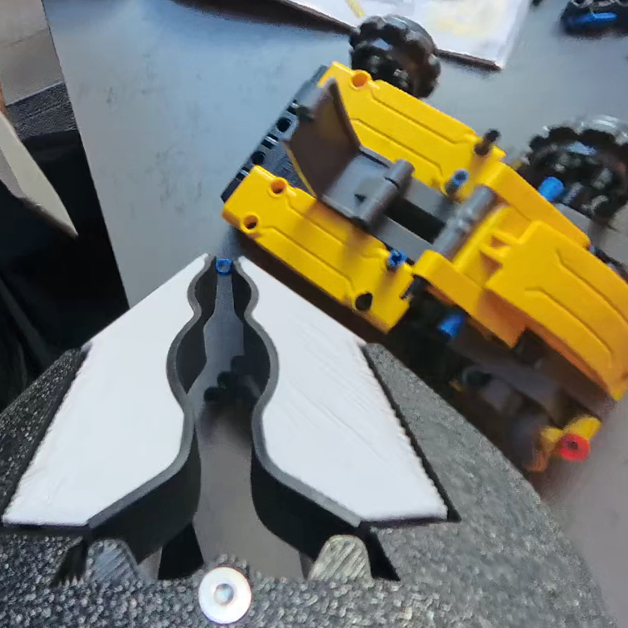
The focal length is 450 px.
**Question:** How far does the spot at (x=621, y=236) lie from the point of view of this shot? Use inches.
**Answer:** 6.1 in

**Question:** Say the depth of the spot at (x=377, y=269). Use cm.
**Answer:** 15.6 cm

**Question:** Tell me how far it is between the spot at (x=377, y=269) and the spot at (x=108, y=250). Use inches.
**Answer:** 8.4 in

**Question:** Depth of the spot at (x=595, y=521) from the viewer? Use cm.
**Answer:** 17.5 cm

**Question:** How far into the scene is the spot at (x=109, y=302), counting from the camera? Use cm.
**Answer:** 28.6 cm

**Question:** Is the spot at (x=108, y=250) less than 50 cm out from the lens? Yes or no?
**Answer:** yes

